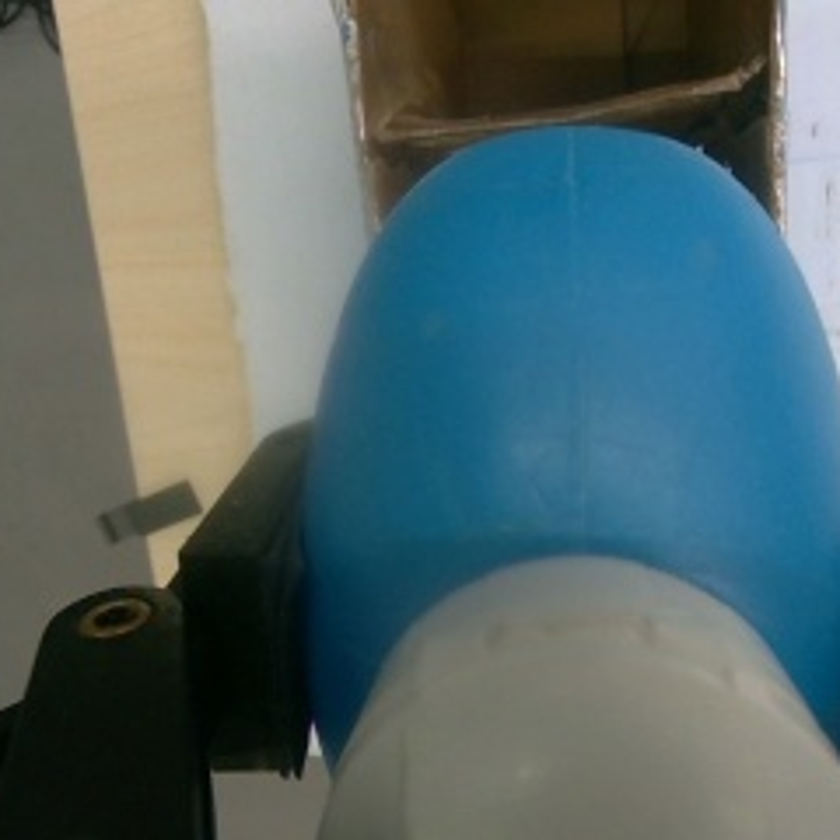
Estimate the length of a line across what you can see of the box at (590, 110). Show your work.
Actual size ≈ 10.5 cm
Edge pixels: (355, 110), (782, 110)
Size in the image = 782 − 355 = 427 px
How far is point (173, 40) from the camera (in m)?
0.374
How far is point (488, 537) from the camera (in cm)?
6.9
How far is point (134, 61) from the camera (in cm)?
38.1
